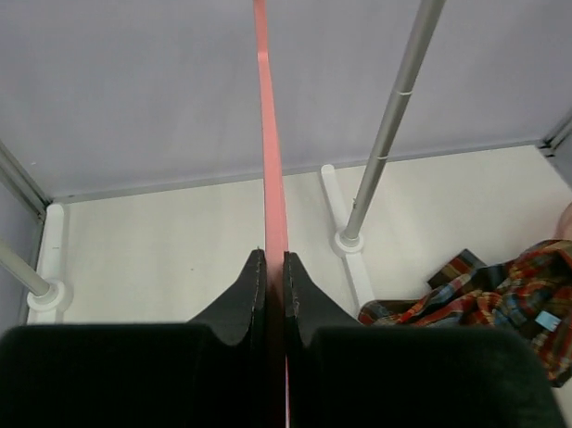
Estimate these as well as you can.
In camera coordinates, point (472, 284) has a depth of 0.603 metres.
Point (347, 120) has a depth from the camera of 0.716 metres.
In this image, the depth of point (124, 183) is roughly 0.729 metres.
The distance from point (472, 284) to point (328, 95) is 0.411 metres.
